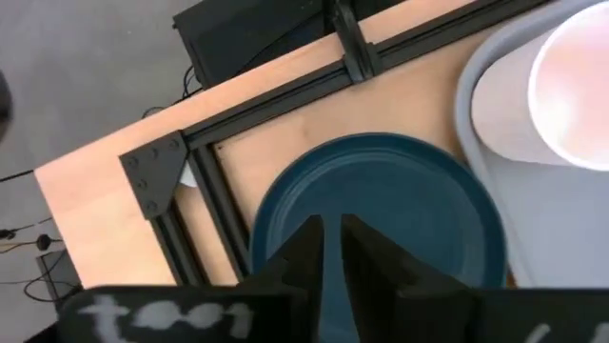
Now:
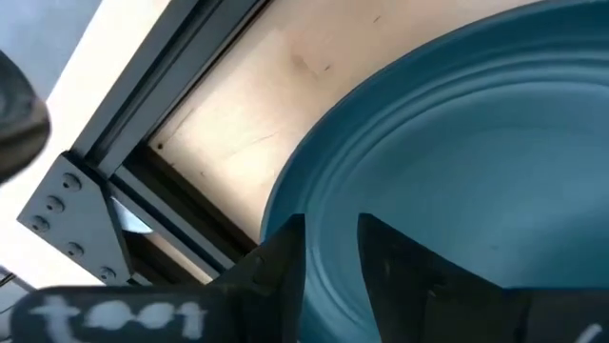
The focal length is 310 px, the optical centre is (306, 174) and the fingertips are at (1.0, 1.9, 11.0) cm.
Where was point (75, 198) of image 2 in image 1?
[168, 154]
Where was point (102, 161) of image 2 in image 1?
[194, 141]
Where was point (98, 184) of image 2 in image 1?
[187, 150]
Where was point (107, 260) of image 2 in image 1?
[156, 198]
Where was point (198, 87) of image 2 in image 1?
[254, 127]
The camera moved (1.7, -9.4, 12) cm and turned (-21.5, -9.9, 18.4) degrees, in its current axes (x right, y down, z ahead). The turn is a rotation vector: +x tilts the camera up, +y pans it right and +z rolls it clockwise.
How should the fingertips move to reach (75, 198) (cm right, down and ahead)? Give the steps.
Match in image 1: (168, 154)
Lens distortion: small
Without the rotation = (168, 154) rotated by (21.5, 9.9, -18.4) degrees = (203, 74)
Shift in x = 203 - 75 = 128 px
Pixels from centre = 203 - 306 = -103 px
Depth = (focal length * move right - pixels from centre * move ahead) / shift = (310 * 1.7 - (-103) * 12) / 128 = (527 - (-1236)) / 128 = 1763 / 128 = 13.8 cm
Right of the camera = (x - centre x) * depth / focal length = (75 - 306) * 13.8 / 310 = -10.3 cm
Down from the camera = (y - centre y) * depth / focal length = (198 - 174) * 13.8 / 310 = 1.1 cm
Offset = (right, down, depth) - fingertips = (-10.3, 1.1, 13.8) - (1.0, 1.9, 11.0) = (-11.3, -0.8, 2.8) cm
Would closing now pinch that exact spot? no
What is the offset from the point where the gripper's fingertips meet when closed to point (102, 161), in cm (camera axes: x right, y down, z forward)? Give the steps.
Match in image 1: (194, 141)
Lens distortion: small
Without the rotation = (194, 141) rotated by (21.5, 9.9, -18.4) degrees = (220, 52)
Shift in x = 220 - 102 = 118 px
Pixels from centre = 220 - 306 = -86 px
Depth = (focal length * move right - pixels from centre * move ahead) / shift = (310 * 1.7 - (-86) * 12) / 118 = (527 - (-1032)) / 118 = 1559 / 118 = 13.2 cm
Right of the camera = (x - centre x) * depth / focal length = (102 - 306) * 13.2 / 310 = -8.7 cm
Down from the camera = (y - centre y) * depth / focal length = (161 - 174) * 13.2 / 310 = -0.6 cm
Offset = (right, down, depth) - fingertips = (-8.7, -0.6, 13.2) - (1.0, 1.9, 11.0) = (-9.7, -2.5, 2.2) cm
Would closing now pinch that exact spot? no
